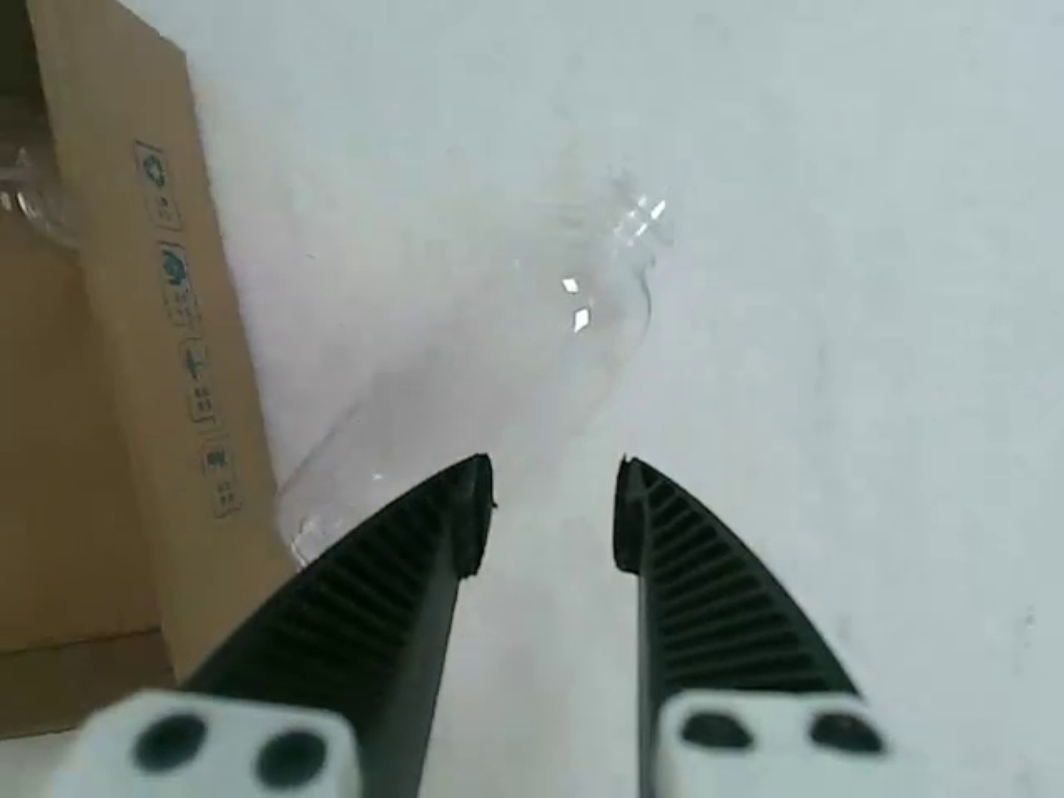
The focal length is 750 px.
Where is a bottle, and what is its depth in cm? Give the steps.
Location: (534, 344)
Opposite edges: (432, 334), (556, 452)
Span in the image = √((556 - 432)² + (452 - 334)²) = 171 px
Real span ≈ 4.7 cm
Depth = focal length × real span / span in the image = 750 × 4.7 / 171 = 20.6 cm
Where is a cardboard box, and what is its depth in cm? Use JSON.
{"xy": [142, 414], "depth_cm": 15.9}
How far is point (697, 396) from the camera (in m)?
0.20
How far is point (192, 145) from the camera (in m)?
0.21
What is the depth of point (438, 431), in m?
0.20
